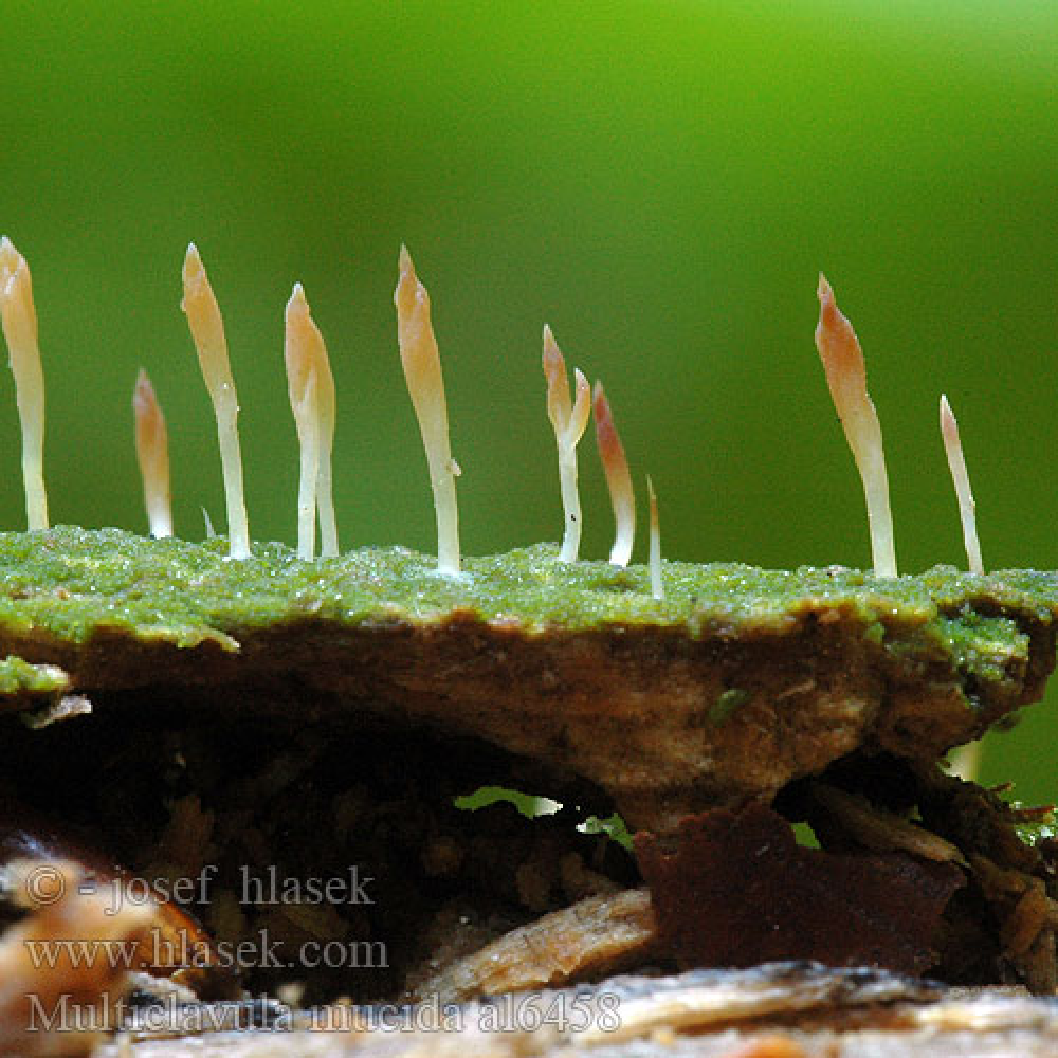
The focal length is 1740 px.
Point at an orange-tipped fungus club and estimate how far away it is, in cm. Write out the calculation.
Position in the image: (428, 407)
Edges: (403, 246), (458, 572)
Size in pixels = √((458 − 403)² + (572 − 246)²) = 331 px
Actual size ≈ 1.1 cm
Distance = focal length × actual size / size in pixels = 1740 × 1.1 / 331 = 5.8 cm
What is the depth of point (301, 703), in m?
0.053
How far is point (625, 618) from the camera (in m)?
0.050
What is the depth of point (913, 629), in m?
0.050
